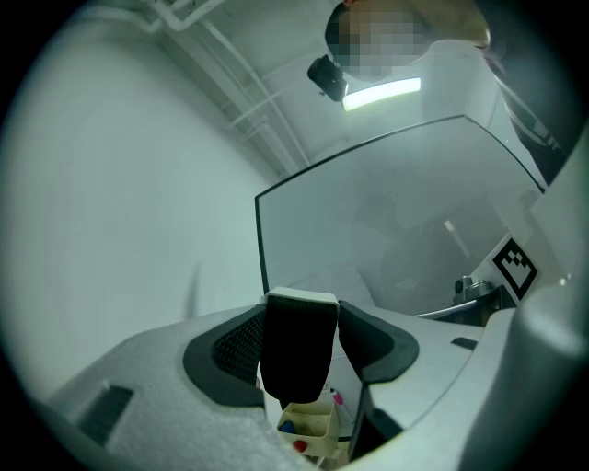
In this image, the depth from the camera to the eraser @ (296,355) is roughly 8.0 centimetres.
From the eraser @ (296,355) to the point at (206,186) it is 98.8 centimetres.
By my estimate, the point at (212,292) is 55.7 centimetres from the camera.
